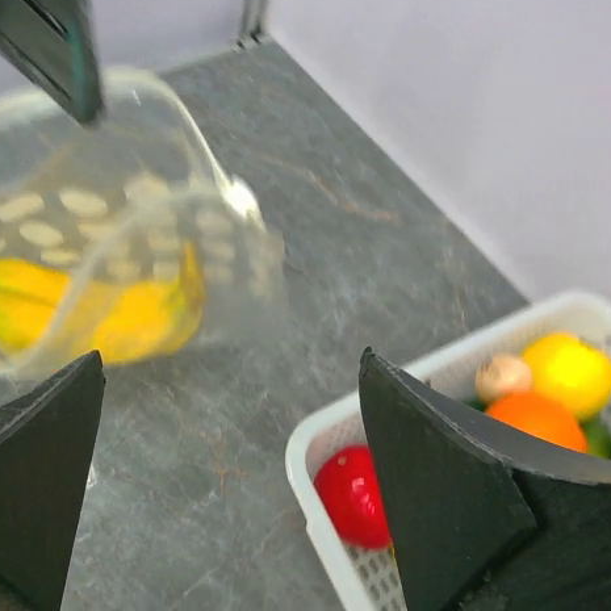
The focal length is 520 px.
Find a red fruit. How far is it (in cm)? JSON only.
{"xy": [347, 480], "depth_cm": 37.7}
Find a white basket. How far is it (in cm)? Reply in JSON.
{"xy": [589, 312], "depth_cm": 46.2}
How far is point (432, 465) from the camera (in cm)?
9.4
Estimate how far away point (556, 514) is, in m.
0.06
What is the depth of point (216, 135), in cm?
64.5
